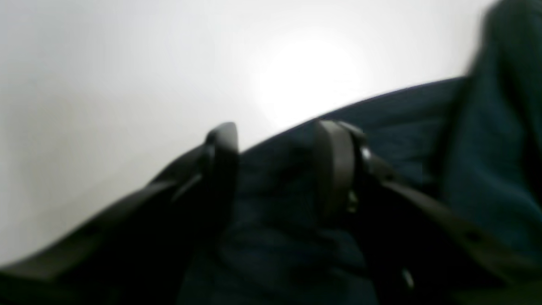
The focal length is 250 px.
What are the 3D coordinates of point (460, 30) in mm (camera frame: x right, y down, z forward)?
(122, -79, 157)

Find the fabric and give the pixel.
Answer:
(501, 161)

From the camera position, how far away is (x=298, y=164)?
0.12m

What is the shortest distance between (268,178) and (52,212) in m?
0.10

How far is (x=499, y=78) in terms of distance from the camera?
0.506ft

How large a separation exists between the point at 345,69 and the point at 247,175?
0.08 meters

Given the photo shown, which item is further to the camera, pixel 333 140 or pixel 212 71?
pixel 212 71

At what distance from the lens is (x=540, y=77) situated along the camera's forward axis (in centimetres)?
15.2

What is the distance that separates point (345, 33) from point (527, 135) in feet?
0.41

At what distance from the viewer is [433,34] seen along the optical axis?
0.15 metres

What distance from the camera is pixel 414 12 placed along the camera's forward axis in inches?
6.09

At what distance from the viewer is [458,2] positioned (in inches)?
6.32

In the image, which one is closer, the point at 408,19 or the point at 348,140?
the point at 348,140

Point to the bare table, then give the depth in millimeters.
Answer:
(117, 77), 125 millimeters

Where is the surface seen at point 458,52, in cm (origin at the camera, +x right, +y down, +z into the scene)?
(11.9, -6.3, 15.4)

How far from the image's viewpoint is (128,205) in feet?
0.22

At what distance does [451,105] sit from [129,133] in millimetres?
175

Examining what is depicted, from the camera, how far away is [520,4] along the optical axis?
0.16m
